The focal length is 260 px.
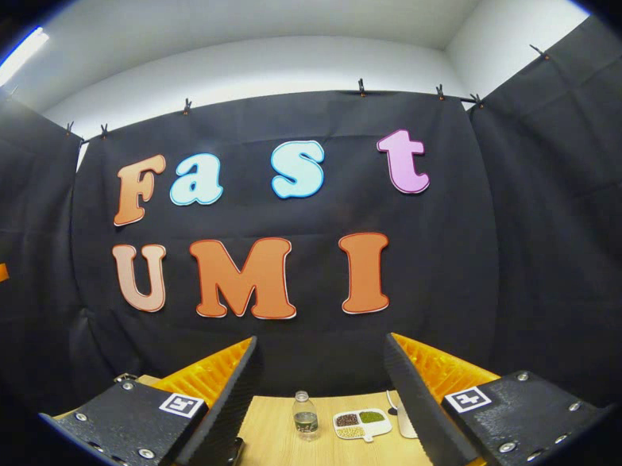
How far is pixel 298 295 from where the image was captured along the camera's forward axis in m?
0.802

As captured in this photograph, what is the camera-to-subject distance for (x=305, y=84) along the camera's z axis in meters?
1.094

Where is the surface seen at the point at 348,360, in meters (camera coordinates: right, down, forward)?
(0.126, 0.501, 0.774)

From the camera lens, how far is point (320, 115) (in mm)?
896

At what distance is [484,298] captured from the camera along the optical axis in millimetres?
780

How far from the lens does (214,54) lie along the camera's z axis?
117.1 cm

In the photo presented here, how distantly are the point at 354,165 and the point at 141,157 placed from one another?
869 millimetres

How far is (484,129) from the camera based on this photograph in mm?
864

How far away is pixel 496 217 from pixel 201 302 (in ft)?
3.860

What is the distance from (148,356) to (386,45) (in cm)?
227.6

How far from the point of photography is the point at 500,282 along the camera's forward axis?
0.789 metres

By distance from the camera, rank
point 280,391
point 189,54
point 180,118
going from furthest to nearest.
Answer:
point 189,54, point 180,118, point 280,391

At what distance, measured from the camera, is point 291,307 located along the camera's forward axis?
31.40 inches

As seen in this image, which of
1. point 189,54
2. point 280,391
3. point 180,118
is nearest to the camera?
point 280,391

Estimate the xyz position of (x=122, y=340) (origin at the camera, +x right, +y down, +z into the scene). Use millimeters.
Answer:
(-833, 539, 791)

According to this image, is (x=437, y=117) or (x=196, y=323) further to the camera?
(x=437, y=117)

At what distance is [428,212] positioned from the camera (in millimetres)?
834

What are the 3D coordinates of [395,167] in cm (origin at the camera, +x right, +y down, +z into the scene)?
(30.4, -27.1, 85.6)

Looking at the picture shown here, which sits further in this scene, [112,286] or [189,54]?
[189,54]

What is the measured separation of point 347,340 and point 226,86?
4.895 feet

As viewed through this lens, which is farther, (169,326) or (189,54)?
(189,54)

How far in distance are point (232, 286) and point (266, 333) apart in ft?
0.707

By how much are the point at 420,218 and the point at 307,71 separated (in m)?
1.044
